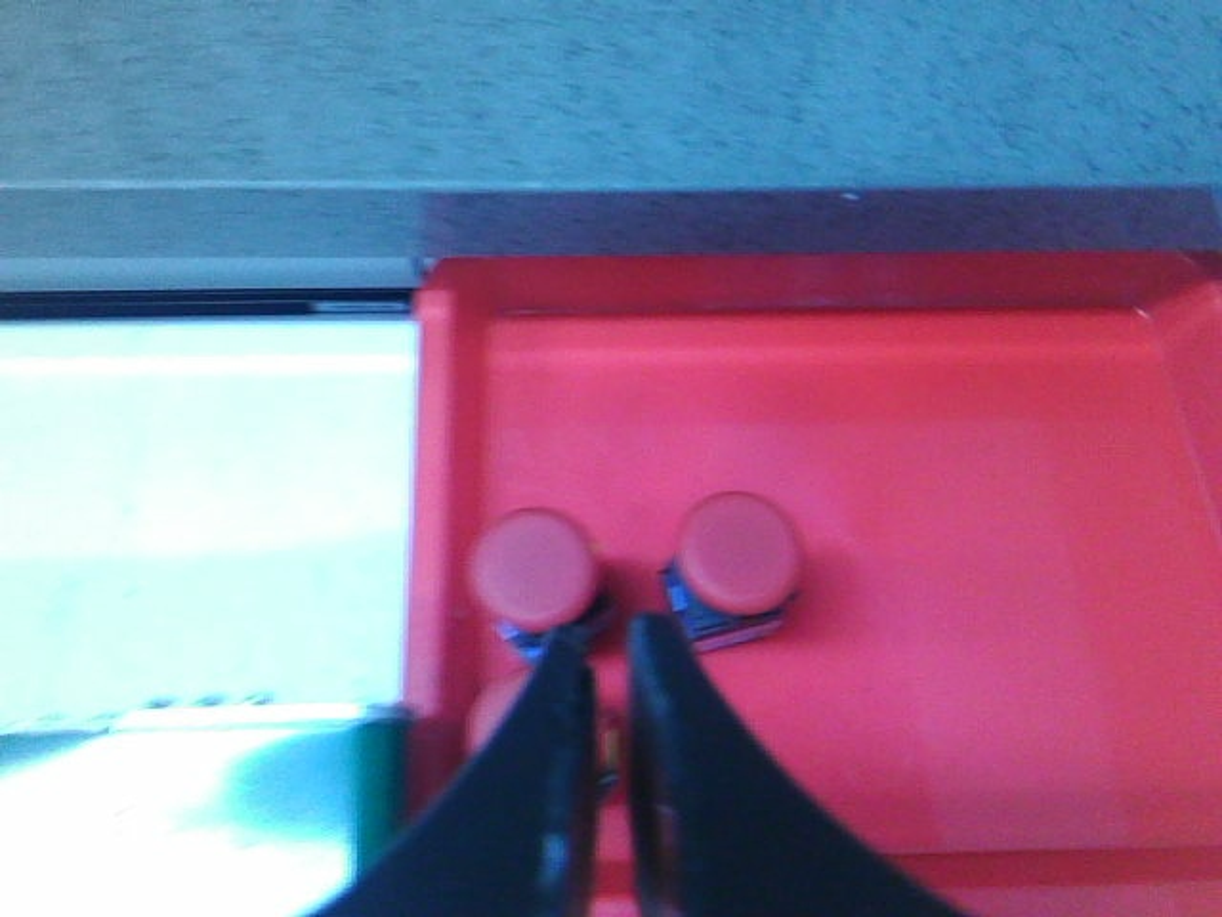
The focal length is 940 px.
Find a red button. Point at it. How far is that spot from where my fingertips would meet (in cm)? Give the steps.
Where the fingertips would meet: at (628, 694), depth ≈ 11.7 cm
Red button: at (739, 553), depth ≈ 27.8 cm
Ahead = object depth - fingertip depth = 27.8 - 11.7 = 16.1 cm
Right of the fingertips ≈ 3.7 cm
Down from the fingertips ≈ 0.3 cm
Total distance = √(ahead² + right² + down²) = √(16.1² + 3.7² + 0.3²) = 16.5 cm
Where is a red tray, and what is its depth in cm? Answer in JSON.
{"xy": [982, 434], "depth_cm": 37.7}
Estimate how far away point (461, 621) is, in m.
0.33
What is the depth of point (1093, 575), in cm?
35.5
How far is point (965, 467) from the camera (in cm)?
37.2
